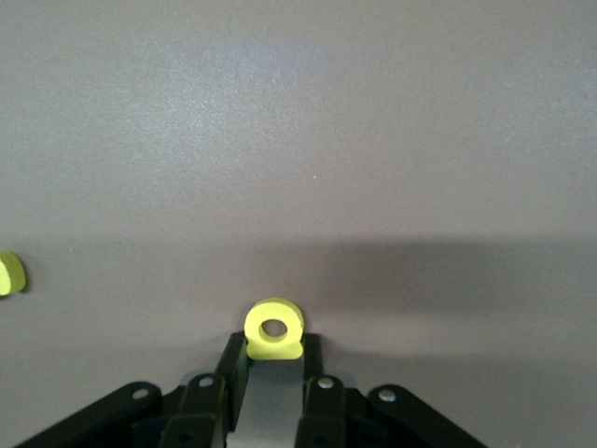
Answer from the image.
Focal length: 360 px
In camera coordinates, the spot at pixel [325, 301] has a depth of 15.7 cm.
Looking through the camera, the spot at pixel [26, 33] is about 15.6 cm away.
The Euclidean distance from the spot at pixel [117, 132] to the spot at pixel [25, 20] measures 6.2 cm.
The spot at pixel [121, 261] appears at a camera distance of 16.1 cm.
